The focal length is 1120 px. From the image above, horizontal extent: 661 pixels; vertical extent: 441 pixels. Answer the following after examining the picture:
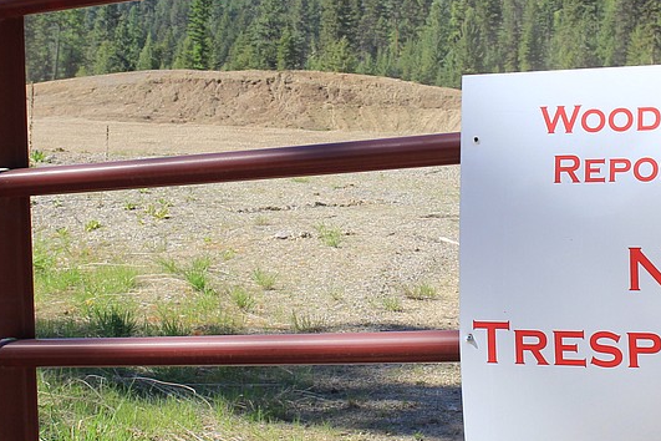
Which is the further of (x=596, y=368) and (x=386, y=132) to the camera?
(x=386, y=132)

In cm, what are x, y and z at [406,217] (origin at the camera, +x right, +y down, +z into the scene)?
(93, -4, 1366)

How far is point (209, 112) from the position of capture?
134 ft

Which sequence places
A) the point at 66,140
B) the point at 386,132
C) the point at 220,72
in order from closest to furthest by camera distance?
the point at 66,140
the point at 386,132
the point at 220,72

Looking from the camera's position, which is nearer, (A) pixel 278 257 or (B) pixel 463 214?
(B) pixel 463 214

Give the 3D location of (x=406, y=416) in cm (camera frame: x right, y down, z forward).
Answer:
(40, 104, 601)

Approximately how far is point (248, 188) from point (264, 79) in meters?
28.2

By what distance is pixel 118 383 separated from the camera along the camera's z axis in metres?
6.02

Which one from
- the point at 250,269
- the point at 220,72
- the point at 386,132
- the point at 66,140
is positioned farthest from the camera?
the point at 220,72

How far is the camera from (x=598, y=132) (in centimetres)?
170

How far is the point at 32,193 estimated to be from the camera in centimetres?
230

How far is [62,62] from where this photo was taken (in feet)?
233

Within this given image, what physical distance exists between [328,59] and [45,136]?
42.4m

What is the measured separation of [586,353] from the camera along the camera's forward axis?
1717 millimetres

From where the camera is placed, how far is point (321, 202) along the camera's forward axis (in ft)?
50.0

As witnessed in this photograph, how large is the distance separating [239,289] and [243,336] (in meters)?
6.92

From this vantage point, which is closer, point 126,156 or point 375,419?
point 375,419

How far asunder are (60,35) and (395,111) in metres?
32.5

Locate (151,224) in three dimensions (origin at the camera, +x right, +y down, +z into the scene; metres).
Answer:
(-1.96, 0.04, 12.43)

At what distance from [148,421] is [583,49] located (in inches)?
2545

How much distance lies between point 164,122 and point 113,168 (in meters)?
36.2

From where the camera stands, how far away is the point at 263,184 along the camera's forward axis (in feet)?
57.7

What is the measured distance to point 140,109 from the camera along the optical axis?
40.1 meters
